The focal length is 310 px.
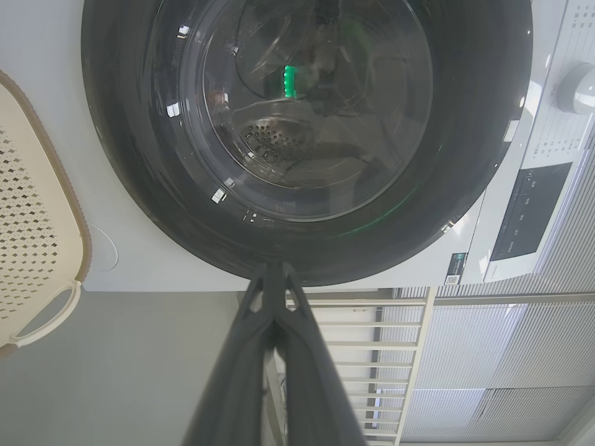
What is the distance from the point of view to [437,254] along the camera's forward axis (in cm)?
45.0

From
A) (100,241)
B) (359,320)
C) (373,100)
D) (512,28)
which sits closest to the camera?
(512,28)

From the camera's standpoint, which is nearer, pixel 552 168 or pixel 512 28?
pixel 512 28

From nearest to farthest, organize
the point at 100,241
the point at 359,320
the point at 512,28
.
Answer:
the point at 512,28, the point at 100,241, the point at 359,320

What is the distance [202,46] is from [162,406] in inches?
35.50

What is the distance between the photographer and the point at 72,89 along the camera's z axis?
33.6cm

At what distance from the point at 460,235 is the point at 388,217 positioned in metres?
0.126

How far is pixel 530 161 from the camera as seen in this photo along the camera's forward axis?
0.377m

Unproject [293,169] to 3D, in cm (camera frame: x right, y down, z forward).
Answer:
(-0.5, -7.1, 40.0)

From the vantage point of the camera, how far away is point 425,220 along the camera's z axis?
37.2 cm

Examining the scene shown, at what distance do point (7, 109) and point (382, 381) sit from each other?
1.923 m

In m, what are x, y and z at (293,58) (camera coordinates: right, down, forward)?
(-0.004, -0.189, 0.339)

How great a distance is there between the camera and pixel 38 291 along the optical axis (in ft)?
1.183

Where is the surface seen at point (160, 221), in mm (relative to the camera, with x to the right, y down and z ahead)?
(-175, -1, 375)

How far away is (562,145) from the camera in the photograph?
0.371 meters

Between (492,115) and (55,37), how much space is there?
0.476 meters

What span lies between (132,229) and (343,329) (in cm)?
134.1

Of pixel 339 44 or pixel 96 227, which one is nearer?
pixel 339 44

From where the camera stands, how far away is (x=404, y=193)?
1.216 feet

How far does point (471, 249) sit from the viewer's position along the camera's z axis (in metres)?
0.445

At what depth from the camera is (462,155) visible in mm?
333

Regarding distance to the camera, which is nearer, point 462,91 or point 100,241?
point 462,91

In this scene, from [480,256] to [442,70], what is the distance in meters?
0.280
